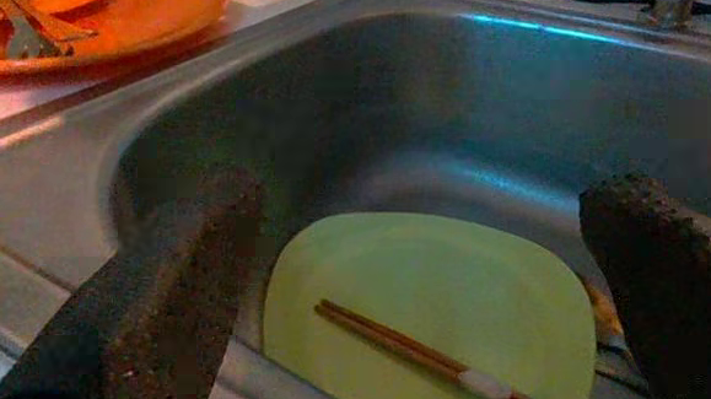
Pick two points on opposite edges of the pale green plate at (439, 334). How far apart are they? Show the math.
True size ≈ 22.5 cm
Edge pixels: (266, 293), (593, 371)
Size in pixels = √((593 − 266)² + (371 − 293)²) = 336 px
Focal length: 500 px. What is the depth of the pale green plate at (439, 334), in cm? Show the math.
Depth = focal length × true size / size in pixels = 500 × 22.5 / 336 = 33.5 cm
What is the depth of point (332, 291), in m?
0.352
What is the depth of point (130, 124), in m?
0.236
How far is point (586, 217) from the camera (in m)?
0.100
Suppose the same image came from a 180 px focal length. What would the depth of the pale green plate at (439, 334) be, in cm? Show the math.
Depth = focal length × true size / size in pixels = 180 × 22.5 / 336 = 12.1 cm
